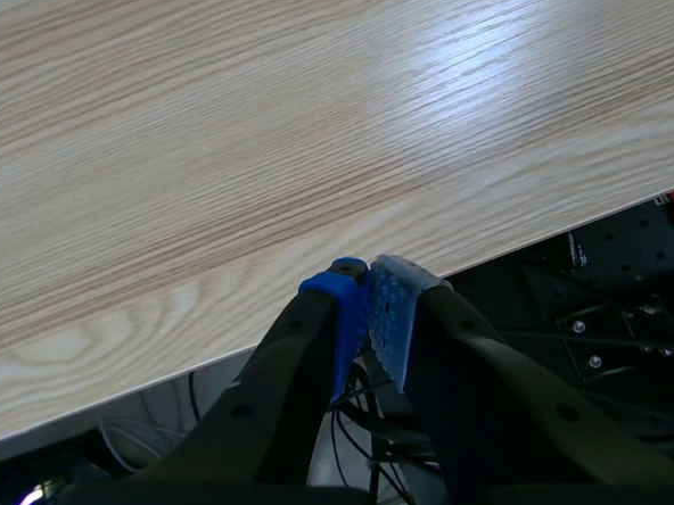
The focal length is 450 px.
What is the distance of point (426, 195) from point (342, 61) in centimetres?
7.0

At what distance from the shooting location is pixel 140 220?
0.640ft

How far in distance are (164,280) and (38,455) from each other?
851mm

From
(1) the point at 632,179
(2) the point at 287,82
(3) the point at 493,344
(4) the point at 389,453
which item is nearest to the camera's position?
(3) the point at 493,344

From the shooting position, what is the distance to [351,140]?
0.624 ft

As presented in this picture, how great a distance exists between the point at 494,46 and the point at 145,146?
0.158 m

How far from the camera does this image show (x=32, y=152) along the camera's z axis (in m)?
0.207

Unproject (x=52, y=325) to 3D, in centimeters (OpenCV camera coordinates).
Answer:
(-12.4, 3.2, 19.2)

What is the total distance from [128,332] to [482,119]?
173 millimetres

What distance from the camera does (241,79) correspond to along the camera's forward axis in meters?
0.200

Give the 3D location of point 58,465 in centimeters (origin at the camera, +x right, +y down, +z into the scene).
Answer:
(-50.3, 38.7, 79.3)

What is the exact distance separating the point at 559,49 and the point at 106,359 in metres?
0.230

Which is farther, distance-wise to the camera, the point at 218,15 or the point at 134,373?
the point at 218,15

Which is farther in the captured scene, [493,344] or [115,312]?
[115,312]

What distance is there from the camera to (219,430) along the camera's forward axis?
6.3 centimetres

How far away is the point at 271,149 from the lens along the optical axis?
19.3 cm

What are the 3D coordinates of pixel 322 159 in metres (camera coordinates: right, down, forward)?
(-0.006, -0.039, 0.190)

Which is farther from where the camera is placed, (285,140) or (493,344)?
(285,140)

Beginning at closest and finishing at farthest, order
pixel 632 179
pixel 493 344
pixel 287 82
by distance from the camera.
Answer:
1. pixel 493 344
2. pixel 632 179
3. pixel 287 82

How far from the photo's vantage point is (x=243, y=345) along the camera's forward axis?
0.595 ft

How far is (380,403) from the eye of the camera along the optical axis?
392 mm

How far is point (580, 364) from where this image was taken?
0.361 m

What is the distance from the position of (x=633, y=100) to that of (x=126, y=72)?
0.220 m
